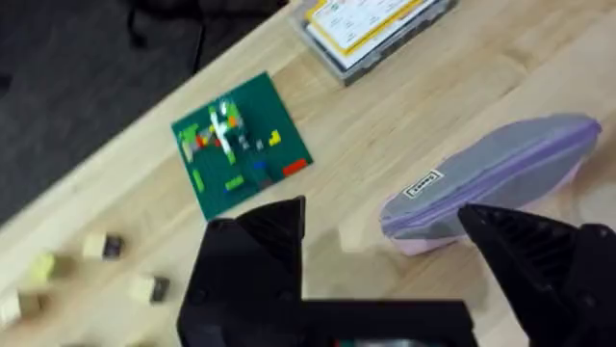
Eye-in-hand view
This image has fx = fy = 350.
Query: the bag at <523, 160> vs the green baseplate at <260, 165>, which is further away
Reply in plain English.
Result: That would be the green baseplate.
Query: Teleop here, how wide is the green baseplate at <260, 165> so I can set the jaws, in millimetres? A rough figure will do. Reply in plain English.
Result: I'd put it at 161 mm.
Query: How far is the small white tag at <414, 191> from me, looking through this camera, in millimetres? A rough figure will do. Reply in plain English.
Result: Somewhere near 358 mm.
